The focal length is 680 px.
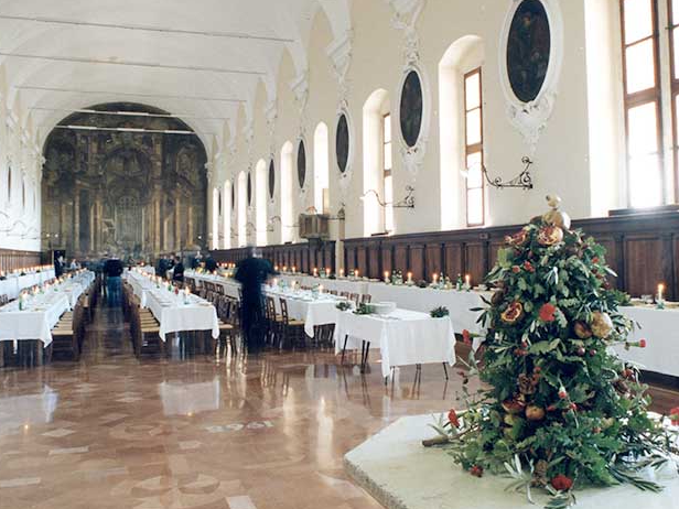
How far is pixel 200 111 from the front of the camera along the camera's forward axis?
1339 inches

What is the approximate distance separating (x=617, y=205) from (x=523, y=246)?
7.12 m

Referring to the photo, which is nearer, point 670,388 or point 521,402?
point 521,402

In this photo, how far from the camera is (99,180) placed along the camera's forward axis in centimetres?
3607

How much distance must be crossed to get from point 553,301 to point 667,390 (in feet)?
17.5

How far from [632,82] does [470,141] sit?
4.15 metres

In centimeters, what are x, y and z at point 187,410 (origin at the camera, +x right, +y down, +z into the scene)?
(-140, 144, 641)

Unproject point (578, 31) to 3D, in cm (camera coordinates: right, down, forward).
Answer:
(313, -292, 869)

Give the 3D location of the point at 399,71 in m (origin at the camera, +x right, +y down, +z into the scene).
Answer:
(1.26, -3.83, 14.05)

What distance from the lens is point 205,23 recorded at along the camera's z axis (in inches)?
868

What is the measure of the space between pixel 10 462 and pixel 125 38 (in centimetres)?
2249

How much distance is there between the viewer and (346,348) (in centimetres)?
1032

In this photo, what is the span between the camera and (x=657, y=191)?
820 centimetres

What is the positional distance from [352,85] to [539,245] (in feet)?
50.0

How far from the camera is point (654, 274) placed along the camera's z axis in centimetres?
739

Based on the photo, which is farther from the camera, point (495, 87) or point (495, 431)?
point (495, 87)

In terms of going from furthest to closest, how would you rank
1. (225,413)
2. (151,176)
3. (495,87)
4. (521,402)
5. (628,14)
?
1. (151,176)
2. (495,87)
3. (628,14)
4. (225,413)
5. (521,402)

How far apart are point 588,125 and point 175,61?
2174 centimetres

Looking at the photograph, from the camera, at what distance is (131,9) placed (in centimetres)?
2147

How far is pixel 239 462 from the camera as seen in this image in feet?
15.6

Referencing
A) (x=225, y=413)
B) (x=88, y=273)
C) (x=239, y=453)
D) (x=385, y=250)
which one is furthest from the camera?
(x=88, y=273)

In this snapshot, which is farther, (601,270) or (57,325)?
(57,325)

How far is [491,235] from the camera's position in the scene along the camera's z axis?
34.3ft
